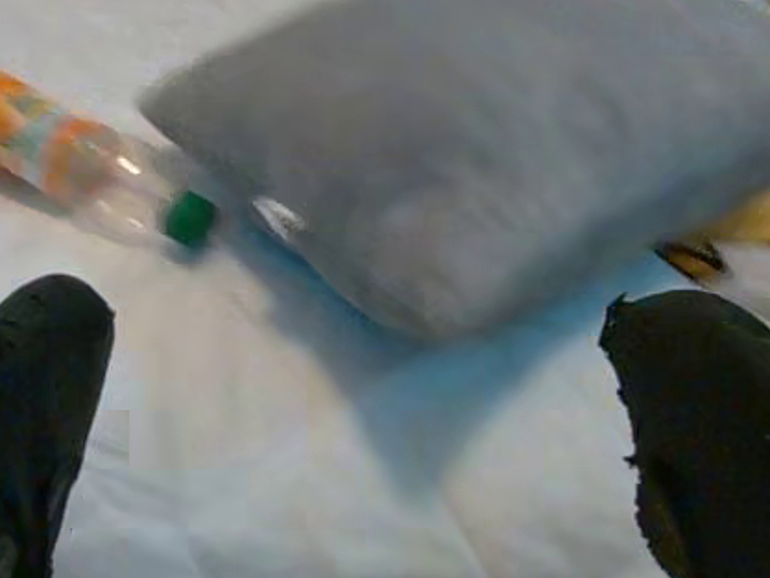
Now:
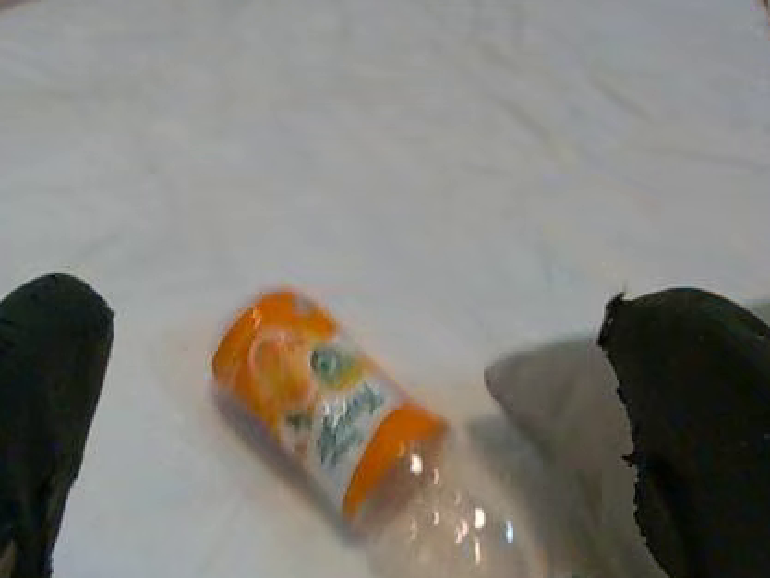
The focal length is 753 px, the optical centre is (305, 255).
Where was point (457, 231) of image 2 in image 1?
[143, 57]
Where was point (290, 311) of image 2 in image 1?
out of view
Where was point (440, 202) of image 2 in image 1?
[131, 41]
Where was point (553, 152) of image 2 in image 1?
[224, 6]
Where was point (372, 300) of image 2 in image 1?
[74, 99]
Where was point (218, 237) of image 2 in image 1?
out of view
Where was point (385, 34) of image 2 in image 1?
out of view
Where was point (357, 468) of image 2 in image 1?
[48, 157]
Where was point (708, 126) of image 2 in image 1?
out of view
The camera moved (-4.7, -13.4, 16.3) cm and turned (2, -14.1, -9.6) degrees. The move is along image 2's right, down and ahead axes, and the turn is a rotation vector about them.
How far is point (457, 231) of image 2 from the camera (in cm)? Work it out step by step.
In image 1: (143, 57)
Lens distortion: small
Corrected for the turn = (143, 57) rotated by (-2, 14.1, 9.6) degrees = (363, 80)
Shift in y = 80 − 231 = -151 px
Pixels from centre = 80 − 255 = -175 px
Depth = (focal length × move down − pixels from centre × move ahead) / shift = (753 × (-13.4) − (-175) × 16.3) / (-151) = (-10090.2 − (-2852.5)) / (-151) = -7237.7 / (-151) = 47.9 cm
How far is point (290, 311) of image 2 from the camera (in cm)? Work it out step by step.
In image 1: out of view, so can't triangulate
Depth ≈ 32.0 cm
